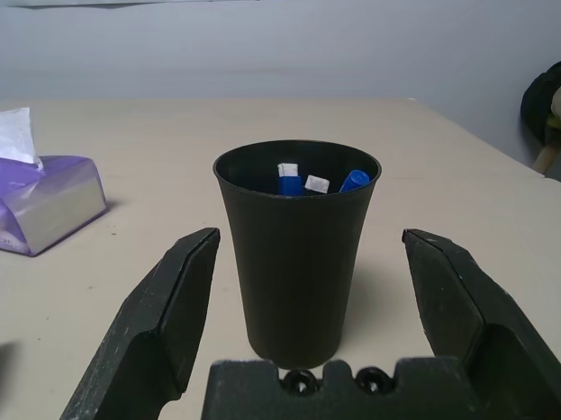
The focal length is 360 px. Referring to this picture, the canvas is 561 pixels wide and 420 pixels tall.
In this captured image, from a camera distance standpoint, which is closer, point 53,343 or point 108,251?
point 53,343

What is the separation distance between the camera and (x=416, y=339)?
0.22m

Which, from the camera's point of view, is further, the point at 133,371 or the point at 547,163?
the point at 547,163

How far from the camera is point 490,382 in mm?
79

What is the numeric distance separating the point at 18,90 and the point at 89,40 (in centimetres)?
37.8

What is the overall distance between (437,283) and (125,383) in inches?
3.29

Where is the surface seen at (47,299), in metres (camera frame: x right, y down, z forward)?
(-0.174, 0.066, 0.260)

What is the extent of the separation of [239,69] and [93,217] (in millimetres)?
1092

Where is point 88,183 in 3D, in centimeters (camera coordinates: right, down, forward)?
(-19.8, -2.7, 36.1)

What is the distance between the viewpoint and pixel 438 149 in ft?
1.91

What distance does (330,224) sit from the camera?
6.22 inches

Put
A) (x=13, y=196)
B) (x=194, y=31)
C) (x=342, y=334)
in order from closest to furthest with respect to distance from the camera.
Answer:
(x=342, y=334) < (x=13, y=196) < (x=194, y=31)

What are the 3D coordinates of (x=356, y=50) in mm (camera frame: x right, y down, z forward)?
(278, -585, 1298)

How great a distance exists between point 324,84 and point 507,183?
101.5 centimetres

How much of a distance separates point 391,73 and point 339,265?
4.390 feet

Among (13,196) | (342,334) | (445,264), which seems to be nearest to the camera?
(445,264)

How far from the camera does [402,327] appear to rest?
232mm

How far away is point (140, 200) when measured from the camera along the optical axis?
16.34 inches

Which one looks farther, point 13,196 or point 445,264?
point 13,196

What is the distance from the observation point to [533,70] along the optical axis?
4.380 feet

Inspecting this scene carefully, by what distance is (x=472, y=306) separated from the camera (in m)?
0.08

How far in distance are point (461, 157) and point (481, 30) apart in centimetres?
102.0

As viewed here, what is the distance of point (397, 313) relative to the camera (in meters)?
0.24
